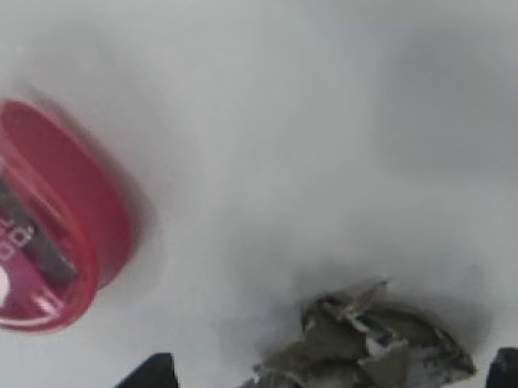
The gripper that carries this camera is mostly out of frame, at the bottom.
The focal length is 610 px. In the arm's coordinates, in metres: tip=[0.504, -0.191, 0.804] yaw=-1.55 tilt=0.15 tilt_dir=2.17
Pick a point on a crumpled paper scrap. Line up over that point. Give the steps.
Crumpled paper scrap: at (354, 358)
Spot straight below the gripper: (329, 368)
Gap right in the image ≈ 0.004 m
Gap up in the image ≈ 0.002 m
Image right, in the arm's axes = (cos(yaw), sin(yaw)) = (cos(-1.55), sin(-1.55)) = (0.021, -1.000)
Image up, in the arm's axes = (-sin(yaw), cos(yaw)) = (1.000, 0.021)
Move = gap right × image right + gap up × image up = 0.004 × (0.021, -1.000) + 0.002 × (1.000, 0.021) = (0.002, -0.004) m
Goal = tip + move = (0.504, -0.191) + (0.002, -0.004) = (0.506, -0.195) m
Distance to move = √(0.002² + (-0.004)²) = 0.004 m
Lined up already (within 0.02 m)? 0.004 < 0.02, so yes
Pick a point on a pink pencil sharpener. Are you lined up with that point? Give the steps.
Pink pencil sharpener: at (25, 223)
Spot straight below the gripper: (329, 368)
Gap right in the image ≈ -0.056 m
Gap up in the image ≈ 0.029 m
Image right, in the arm's axes = (cos(yaw), sin(yaw)) = (cos(-1.55), sin(-1.55)) = (0.021, -1.000)
Image up, in the arm's axes = (-sin(yaw), cos(yaw)) = (1.000, 0.021)
Move = gap right × image right + gap up × image up = -0.056 × (0.021, -1.000) + 0.029 × (1.000, 0.021) = (0.028, 0.057) m
Goal = tip + move = (0.504, -0.191) + (0.028, 0.057) = (0.532, -0.134) m
Distance to move = √(0.028² + 0.057²) = 0.064 m
Lined up (within 0.02 m)? 0.064 ≥ 0.02, so no
